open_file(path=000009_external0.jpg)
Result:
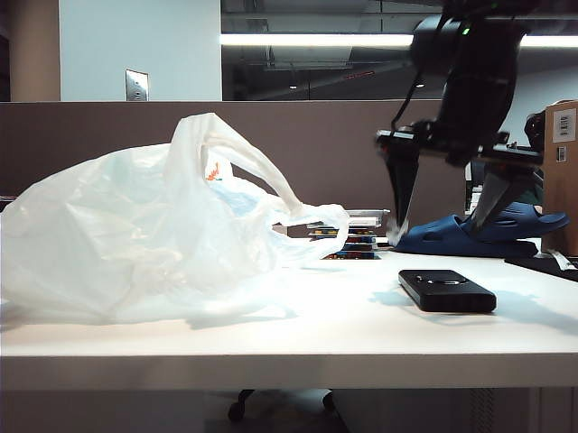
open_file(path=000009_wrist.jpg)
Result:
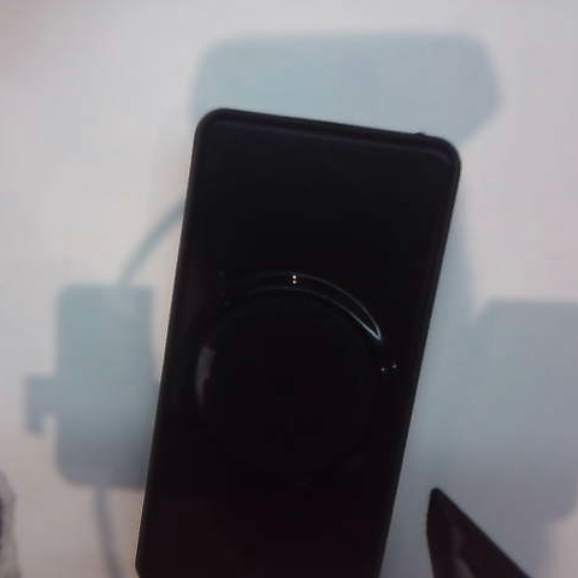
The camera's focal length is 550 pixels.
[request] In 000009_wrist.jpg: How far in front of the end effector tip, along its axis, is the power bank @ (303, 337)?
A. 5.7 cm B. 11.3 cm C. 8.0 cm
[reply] A
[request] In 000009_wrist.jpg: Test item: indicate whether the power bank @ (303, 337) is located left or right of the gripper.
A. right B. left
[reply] A
